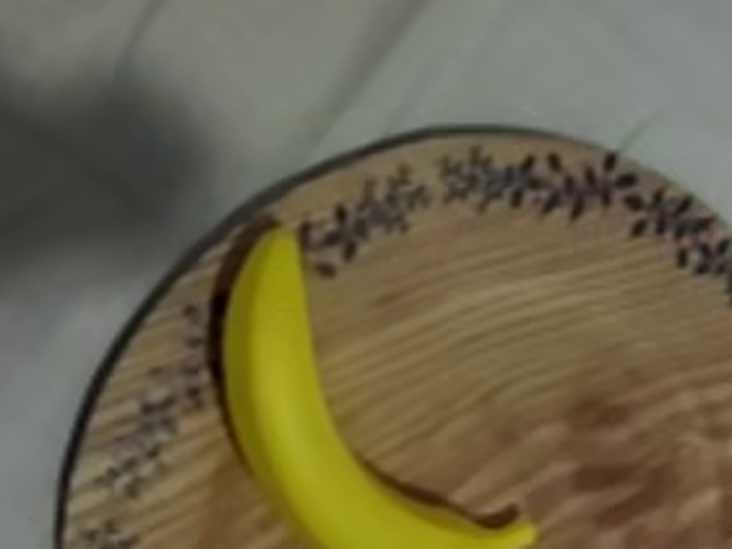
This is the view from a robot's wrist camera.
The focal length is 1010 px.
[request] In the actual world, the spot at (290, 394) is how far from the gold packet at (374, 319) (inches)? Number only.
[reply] Not visible
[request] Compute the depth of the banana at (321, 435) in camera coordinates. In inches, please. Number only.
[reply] 14.5
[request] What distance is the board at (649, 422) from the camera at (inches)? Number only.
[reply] 16.7
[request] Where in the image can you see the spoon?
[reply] Can't see any spoon
